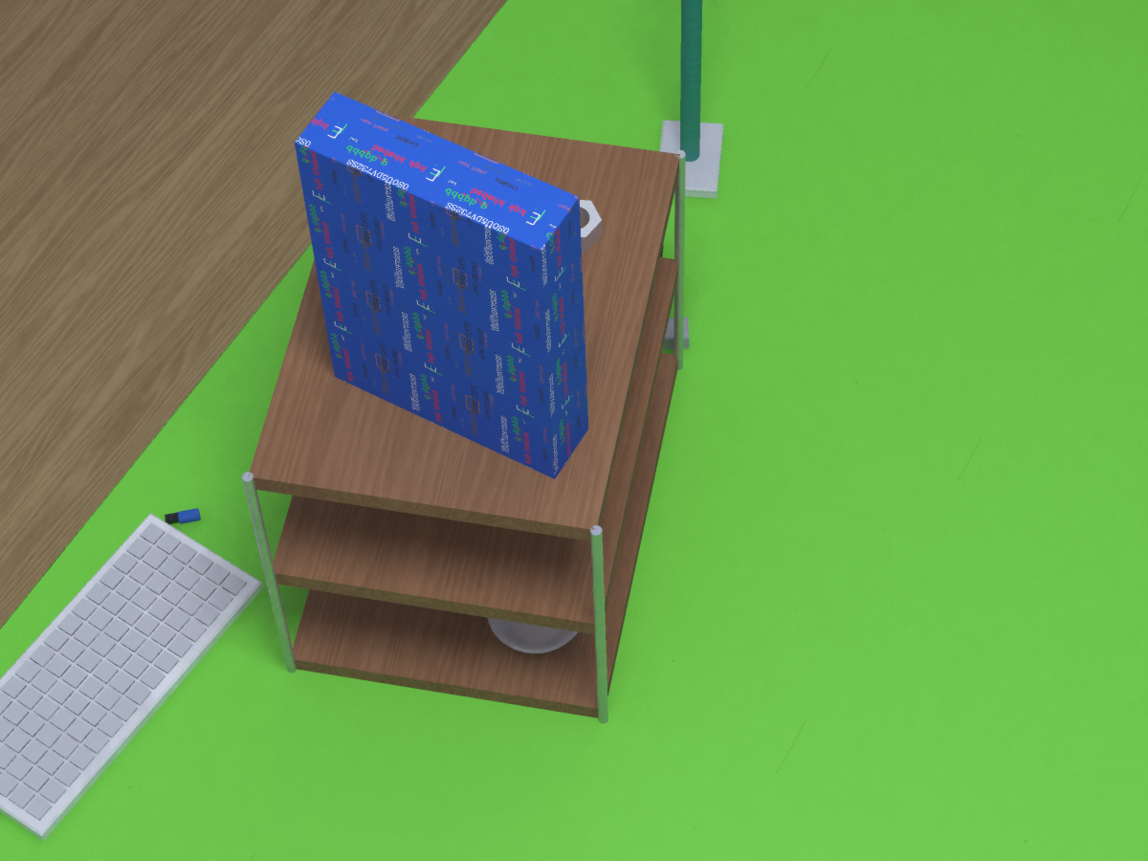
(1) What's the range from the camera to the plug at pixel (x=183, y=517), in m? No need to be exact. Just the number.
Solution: 2.6
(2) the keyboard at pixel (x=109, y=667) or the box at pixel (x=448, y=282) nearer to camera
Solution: box
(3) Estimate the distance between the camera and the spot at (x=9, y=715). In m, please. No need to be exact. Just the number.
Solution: 2.4
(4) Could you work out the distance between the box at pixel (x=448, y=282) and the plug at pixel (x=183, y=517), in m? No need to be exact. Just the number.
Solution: 0.6
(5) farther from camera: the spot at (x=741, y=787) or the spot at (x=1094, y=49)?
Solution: spot at (x=1094, y=49)
